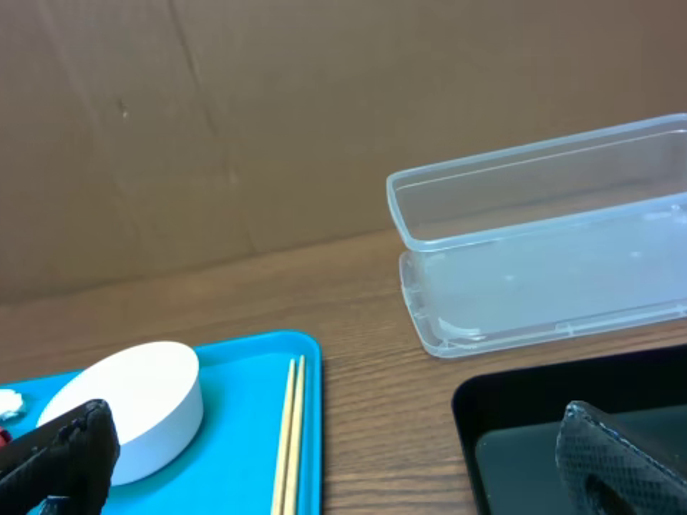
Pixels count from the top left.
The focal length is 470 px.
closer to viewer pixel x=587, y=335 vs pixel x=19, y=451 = pixel x=19, y=451
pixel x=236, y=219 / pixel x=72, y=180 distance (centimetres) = 21.9
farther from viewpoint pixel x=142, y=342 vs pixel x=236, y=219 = pixel x=236, y=219
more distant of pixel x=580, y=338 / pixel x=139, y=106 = pixel x=139, y=106
